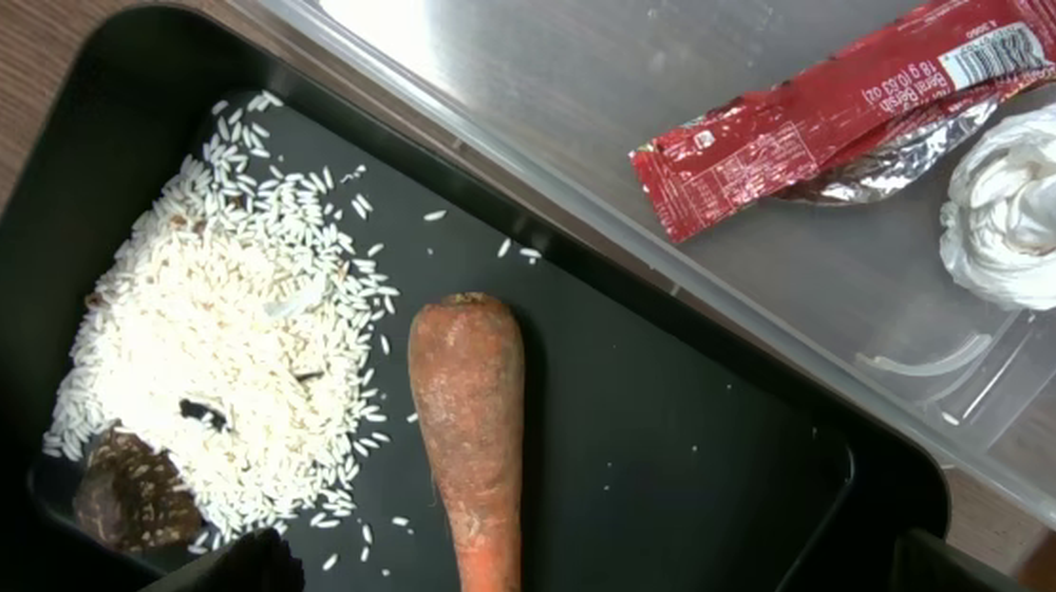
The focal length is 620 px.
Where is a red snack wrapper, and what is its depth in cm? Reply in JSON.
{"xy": [969, 50], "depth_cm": 17.1}
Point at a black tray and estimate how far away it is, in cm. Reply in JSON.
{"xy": [726, 499], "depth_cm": 21.6}
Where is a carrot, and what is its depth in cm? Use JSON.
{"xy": [464, 351], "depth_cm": 17.3}
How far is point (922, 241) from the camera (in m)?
0.20
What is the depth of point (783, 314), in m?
0.20
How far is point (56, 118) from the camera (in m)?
0.15
